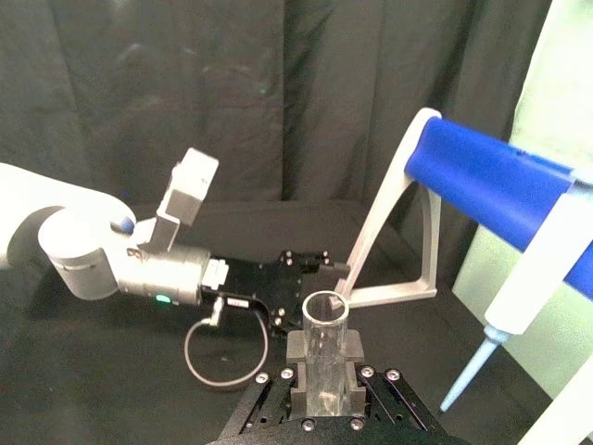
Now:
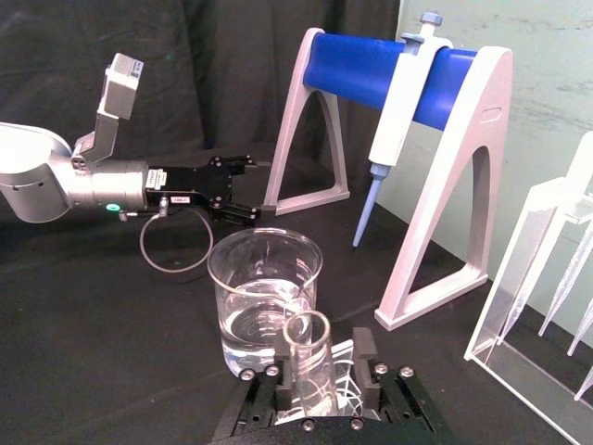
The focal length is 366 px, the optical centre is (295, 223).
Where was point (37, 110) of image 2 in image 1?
[125, 146]
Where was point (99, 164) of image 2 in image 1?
[156, 253]
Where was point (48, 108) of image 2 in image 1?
[136, 145]
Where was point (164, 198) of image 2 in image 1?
[220, 299]
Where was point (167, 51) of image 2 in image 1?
[259, 100]
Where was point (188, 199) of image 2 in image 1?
[247, 304]
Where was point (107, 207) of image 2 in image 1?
[157, 297]
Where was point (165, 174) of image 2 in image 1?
[226, 268]
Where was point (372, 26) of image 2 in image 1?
[491, 90]
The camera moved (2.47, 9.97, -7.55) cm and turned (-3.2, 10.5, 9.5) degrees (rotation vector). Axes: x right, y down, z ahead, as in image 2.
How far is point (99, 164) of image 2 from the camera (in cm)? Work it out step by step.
Match in image 1: (156, 253)
Lens distortion: small
With the camera's turn undone = (156, 253) rotated by (3.2, -10.5, -9.5) degrees = (80, 265)
Parallax in y = 265 - 164 = 101 px
Pixels from centre = 265 - 223 = 42 px
Depth = (focal length * move down - pixels from centre * move ahead) / parallax = (366 * 9.97 - 42 * (-7.55)) / 101 = (3649.02 - (-317.1)) / 101 = 3966.12 / 101 = 39.3 cm
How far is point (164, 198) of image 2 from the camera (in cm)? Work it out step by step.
Match in image 1: (220, 299)
Lens distortion: small
With the camera's turn undone = (220, 299) rotated by (3.2, -10.5, -9.5) degrees = (161, 299)
Parallax in y = 299 - 198 = 101 px
Pixels from centre = 299 - 223 = 76 px
Depth = (focal length * move down - pixels from centre * move ahead) / parallax = (366 * 9.97 - 76 * (-7.55)) / 101 = (3649.02 - (-573.8)) / 101 = 4222.82 / 101 = 41.8 cm
